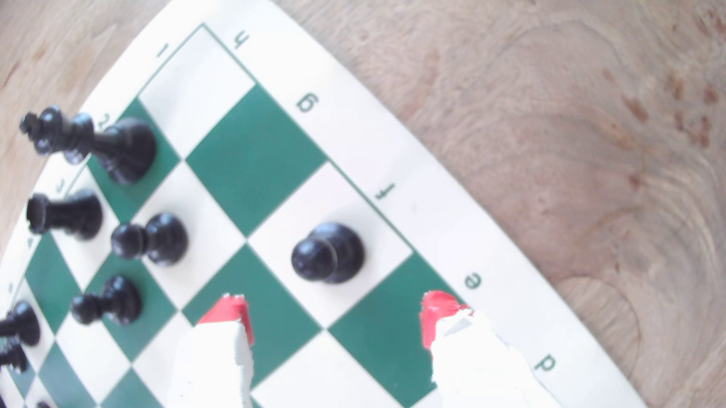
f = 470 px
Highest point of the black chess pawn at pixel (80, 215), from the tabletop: 3.5cm
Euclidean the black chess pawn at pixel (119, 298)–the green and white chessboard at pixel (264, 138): 7.8cm
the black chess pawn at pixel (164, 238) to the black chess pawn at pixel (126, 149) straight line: 3.5cm
